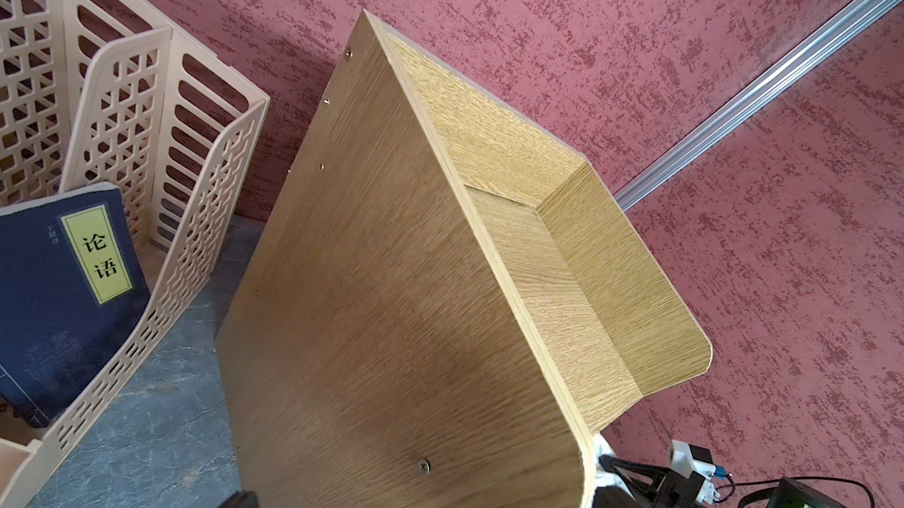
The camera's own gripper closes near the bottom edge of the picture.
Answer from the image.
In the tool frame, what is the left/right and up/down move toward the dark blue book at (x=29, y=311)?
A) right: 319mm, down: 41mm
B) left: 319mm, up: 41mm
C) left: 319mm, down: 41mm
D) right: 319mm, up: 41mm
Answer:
C)
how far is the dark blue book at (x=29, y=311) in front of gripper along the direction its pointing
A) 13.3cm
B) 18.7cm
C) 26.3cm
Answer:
B)
